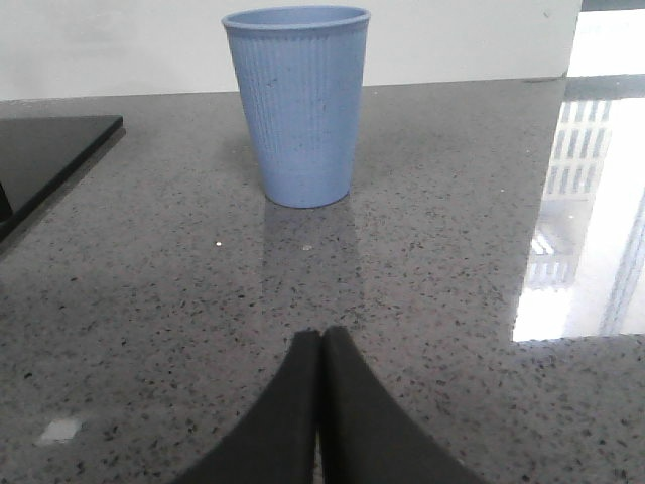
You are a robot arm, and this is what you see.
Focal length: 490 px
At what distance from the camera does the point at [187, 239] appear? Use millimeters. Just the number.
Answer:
279
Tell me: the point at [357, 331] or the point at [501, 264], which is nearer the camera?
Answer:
point at [357, 331]
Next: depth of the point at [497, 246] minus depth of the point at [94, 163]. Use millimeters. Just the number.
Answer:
-123
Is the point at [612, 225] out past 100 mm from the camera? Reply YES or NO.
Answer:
YES
